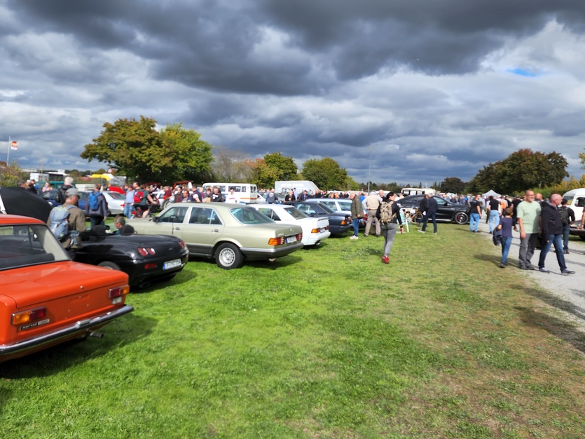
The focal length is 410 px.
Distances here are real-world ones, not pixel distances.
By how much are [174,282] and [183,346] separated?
342 centimetres

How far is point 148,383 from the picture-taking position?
4025 millimetres

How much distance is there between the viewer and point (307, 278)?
892 centimetres

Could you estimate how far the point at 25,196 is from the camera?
30.7 feet

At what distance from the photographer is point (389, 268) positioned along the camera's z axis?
404 inches

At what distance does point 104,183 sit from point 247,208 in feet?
157

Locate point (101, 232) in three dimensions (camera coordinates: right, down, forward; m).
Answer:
(-3.03, 0.20, 6.58)

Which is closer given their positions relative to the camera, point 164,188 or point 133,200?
point 133,200

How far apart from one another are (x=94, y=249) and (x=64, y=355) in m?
2.65

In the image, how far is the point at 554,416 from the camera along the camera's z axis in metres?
3.61

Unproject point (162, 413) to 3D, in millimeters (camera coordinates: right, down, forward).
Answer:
(-1099, 1632, 3516)

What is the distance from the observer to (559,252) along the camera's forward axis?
9844 mm

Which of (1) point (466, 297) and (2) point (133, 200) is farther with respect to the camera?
(2) point (133, 200)

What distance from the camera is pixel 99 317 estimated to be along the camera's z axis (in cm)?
427

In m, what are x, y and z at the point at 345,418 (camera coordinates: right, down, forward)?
(0.45, 1.67, 3.51)

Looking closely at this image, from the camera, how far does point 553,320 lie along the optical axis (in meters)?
6.28

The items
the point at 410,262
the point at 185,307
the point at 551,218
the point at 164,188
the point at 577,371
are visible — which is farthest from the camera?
the point at 164,188

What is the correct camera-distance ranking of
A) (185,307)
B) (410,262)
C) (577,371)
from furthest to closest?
(410,262), (185,307), (577,371)

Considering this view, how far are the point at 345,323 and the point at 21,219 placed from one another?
4288 millimetres

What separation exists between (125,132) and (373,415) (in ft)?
182

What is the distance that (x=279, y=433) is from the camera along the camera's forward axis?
327 centimetres

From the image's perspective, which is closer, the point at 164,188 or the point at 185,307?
the point at 185,307

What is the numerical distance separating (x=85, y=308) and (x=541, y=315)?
6513mm
